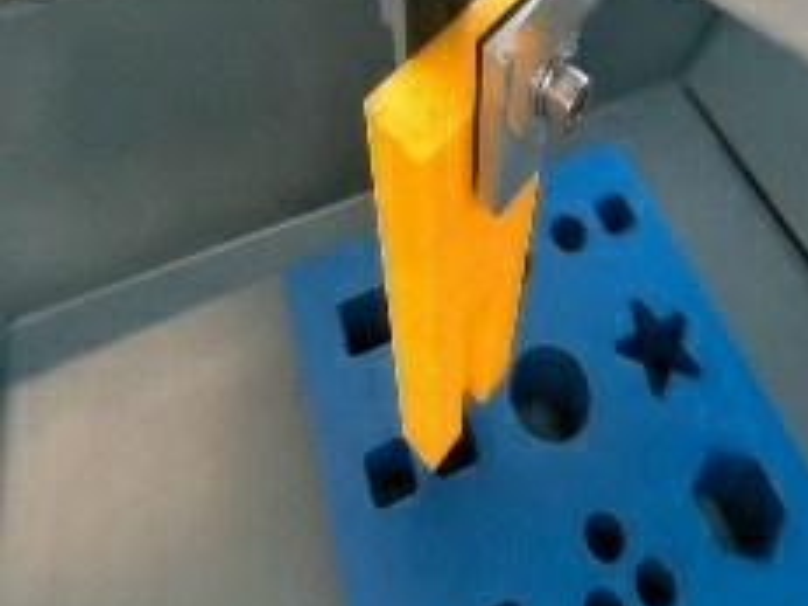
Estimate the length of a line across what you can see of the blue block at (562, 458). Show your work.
Real span ≈ 22.6 cm
Edges: (337, 547), (757, 382)
Span in pixels = sqrt((757 - 337)^2 + (547 - 382)^2) = 451 px
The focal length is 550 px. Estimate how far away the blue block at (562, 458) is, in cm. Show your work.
Depth = focal length * real span / span in pixels = 550 * 22.6 / 451 = 27.6 cm
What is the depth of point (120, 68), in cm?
31.4
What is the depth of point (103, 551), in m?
0.298
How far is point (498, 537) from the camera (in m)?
0.254
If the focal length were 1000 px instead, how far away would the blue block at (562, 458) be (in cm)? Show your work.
Depth = focal length * real span / span in pixels = 1000 * 22.6 / 451 = 50.1 cm
